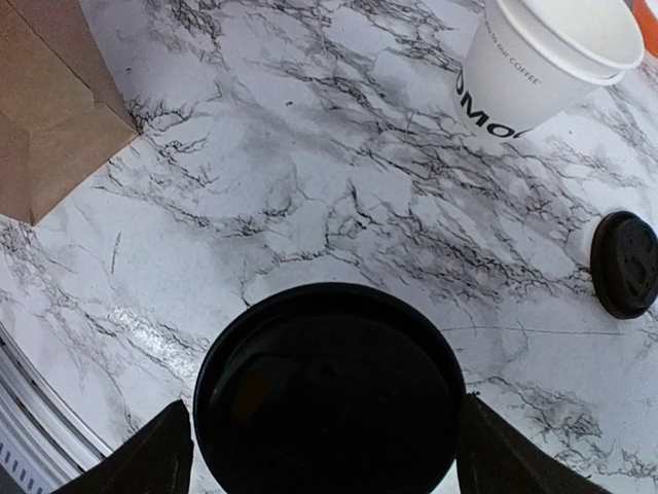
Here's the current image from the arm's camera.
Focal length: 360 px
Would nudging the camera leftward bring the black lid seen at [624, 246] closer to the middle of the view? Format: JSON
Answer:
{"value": "no"}
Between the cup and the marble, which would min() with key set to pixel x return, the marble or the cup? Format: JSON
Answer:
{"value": "the marble"}
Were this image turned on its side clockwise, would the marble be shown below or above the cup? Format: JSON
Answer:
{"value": "above"}
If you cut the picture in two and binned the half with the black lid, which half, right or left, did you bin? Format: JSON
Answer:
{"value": "right"}
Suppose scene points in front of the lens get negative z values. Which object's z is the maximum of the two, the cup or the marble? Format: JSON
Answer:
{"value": "the cup"}
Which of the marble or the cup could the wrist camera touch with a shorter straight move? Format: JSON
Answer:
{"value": "the cup"}
